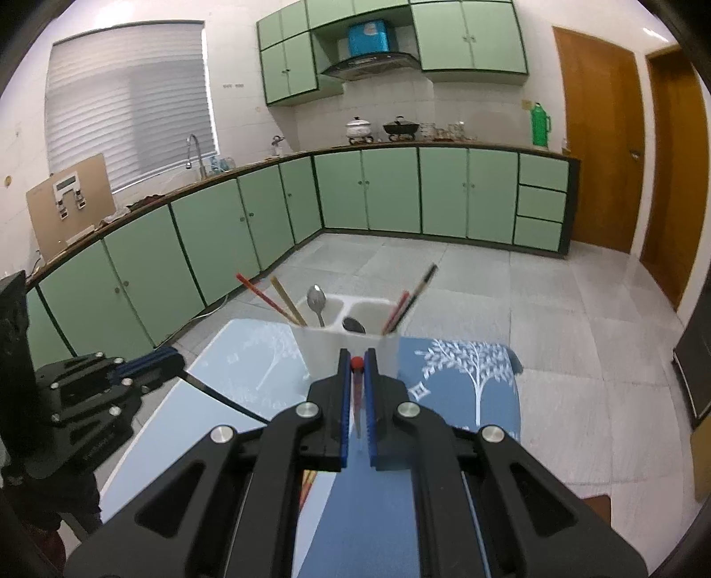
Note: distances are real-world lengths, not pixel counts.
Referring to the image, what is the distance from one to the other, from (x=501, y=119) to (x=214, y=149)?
243.0 centimetres

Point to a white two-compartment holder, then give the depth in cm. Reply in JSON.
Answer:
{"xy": [329, 347], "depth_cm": 35.9}

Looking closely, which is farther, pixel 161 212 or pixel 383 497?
pixel 161 212

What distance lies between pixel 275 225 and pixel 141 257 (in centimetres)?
103.9

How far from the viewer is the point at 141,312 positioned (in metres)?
1.122

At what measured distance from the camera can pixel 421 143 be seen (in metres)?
1.721

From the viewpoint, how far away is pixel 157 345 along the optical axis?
4.025ft

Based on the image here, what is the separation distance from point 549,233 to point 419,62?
171.0 cm

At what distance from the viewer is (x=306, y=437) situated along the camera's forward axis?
0.230 feet

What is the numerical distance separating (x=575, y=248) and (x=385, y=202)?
1725 millimetres

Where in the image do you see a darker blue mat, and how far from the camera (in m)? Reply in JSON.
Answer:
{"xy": [467, 391], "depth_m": 0.363}

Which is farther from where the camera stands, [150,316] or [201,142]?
[201,142]

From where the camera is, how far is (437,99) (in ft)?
6.191

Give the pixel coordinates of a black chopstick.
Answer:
(221, 397)

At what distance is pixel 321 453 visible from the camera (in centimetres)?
6.4

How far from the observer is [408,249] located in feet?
6.611

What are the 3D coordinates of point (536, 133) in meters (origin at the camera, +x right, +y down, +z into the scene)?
(1.229, -1.078, 1.324)

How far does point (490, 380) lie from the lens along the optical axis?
37.2 cm

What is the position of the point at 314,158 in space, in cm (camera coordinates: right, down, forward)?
(-36.5, -115.3, 216.7)

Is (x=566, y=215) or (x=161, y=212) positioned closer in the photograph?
(x=161, y=212)
